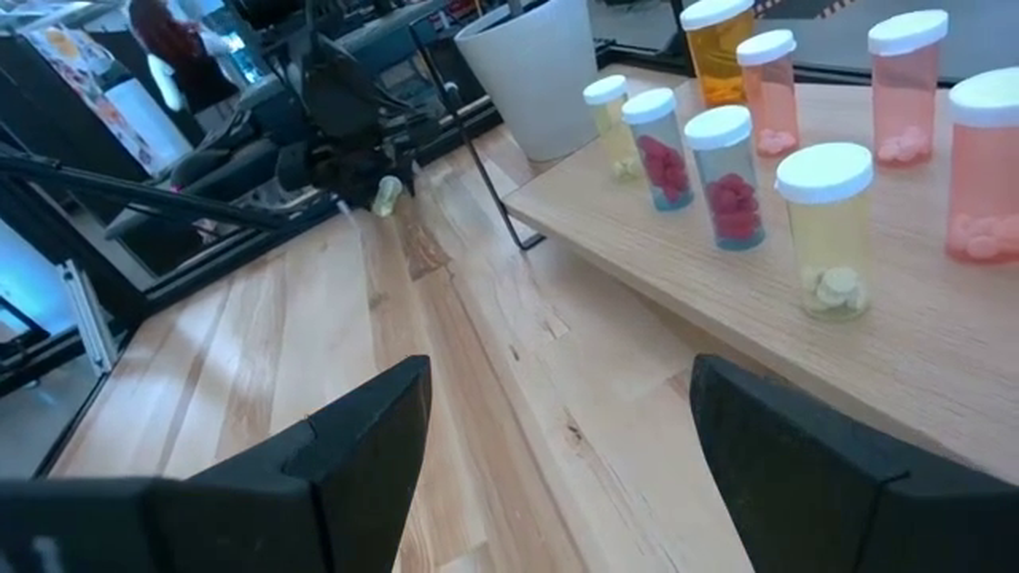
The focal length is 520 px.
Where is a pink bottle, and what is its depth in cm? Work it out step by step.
Position in the image: (766, 50)
Edges: (765, 32), (770, 156)
Size in pixels = √((770 − 765)² + (156 − 32)²) = 124 px
Physical size ≈ 6.7 cm
Distance = focal length × physical size / size in pixels = 520 × 6.7 / 124 = 28.1 cm
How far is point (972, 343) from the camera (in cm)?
16.6
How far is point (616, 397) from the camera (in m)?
0.269
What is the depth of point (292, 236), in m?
0.703
